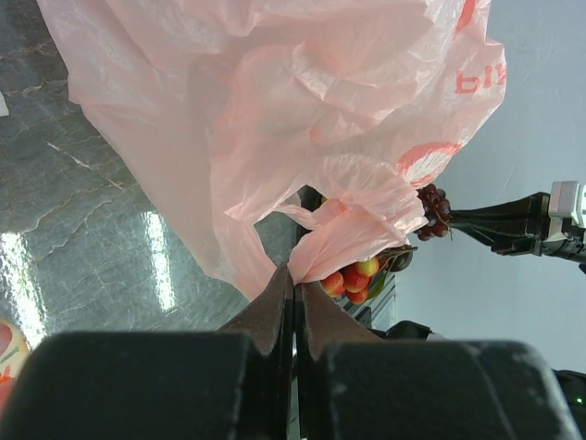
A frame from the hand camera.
Operator: Checking: how far is pixel (324, 270) from my camera right now? Tell me briefly.
Robot: Depth: 125 millimeters.
Operator: For this image, determine the depth of pixel (5, 331). Tell me briefly.
Robot: 210 millimeters or so.
Operator: camera to pixel (27, 181) distance pls
Tell me briefly.
Robot: About 244 millimeters from the camera.
